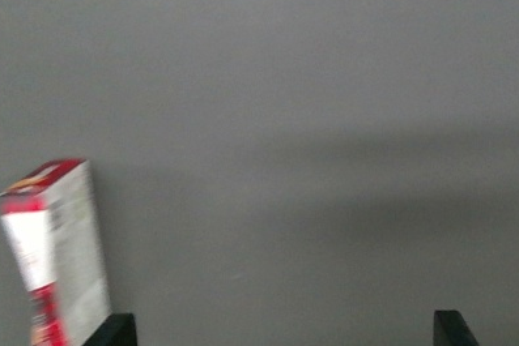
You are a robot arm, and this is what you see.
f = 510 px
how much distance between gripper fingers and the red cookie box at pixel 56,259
404 mm
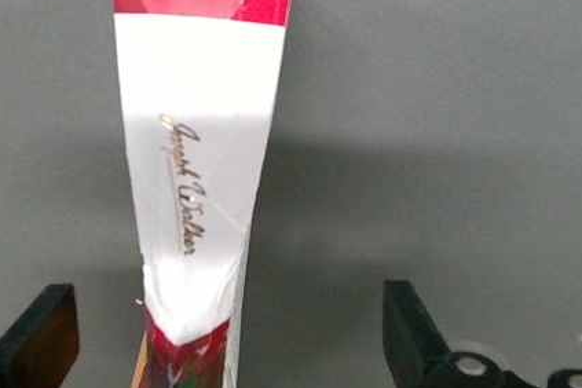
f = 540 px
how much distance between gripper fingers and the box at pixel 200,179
59 mm
